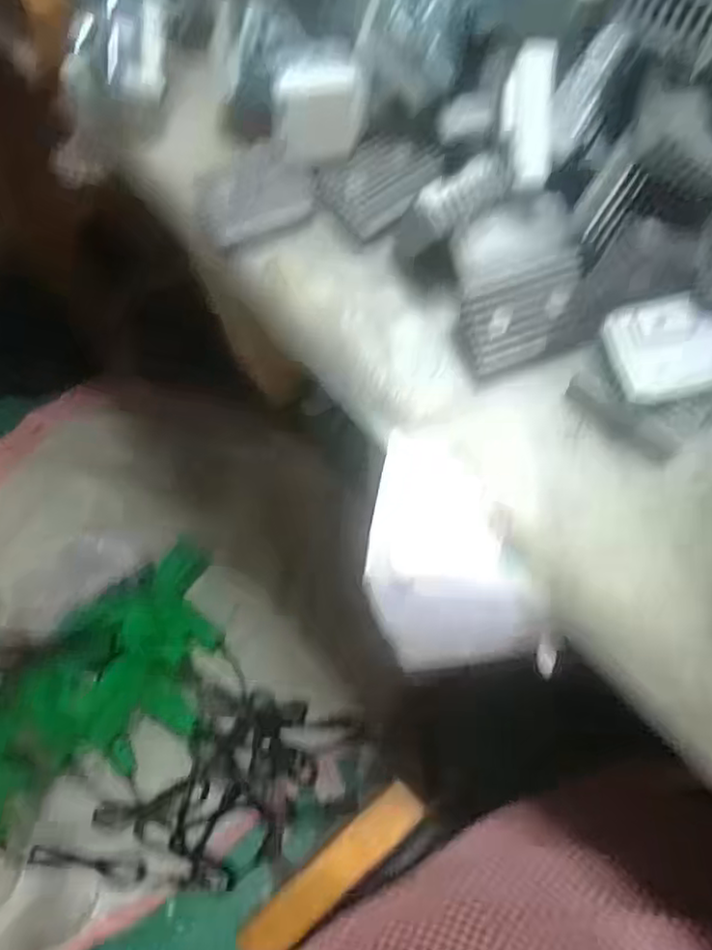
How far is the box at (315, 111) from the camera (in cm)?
25.5
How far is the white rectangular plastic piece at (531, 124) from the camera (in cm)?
23.3
